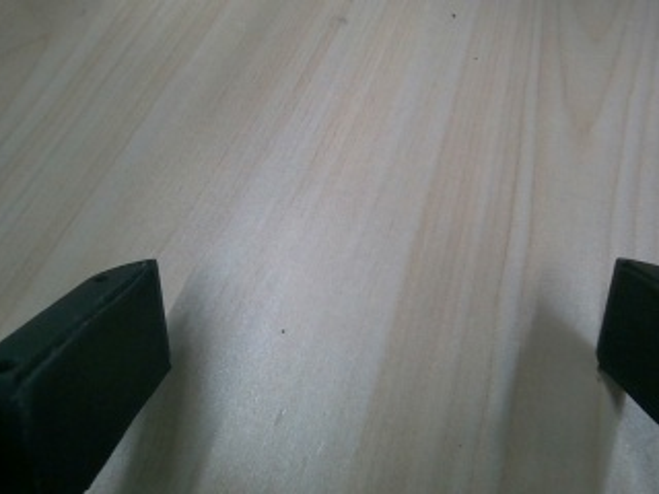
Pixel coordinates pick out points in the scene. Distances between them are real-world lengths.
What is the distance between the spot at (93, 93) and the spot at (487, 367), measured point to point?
about 13.1 centimetres

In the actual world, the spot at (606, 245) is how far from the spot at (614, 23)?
about 8.7 centimetres

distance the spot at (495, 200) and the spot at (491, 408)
about 5.2 centimetres

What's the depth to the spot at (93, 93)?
about 13.2 centimetres

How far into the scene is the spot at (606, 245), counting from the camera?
about 10.9 centimetres

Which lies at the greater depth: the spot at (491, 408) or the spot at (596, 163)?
the spot at (596, 163)

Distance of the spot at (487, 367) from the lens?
about 9.6 centimetres

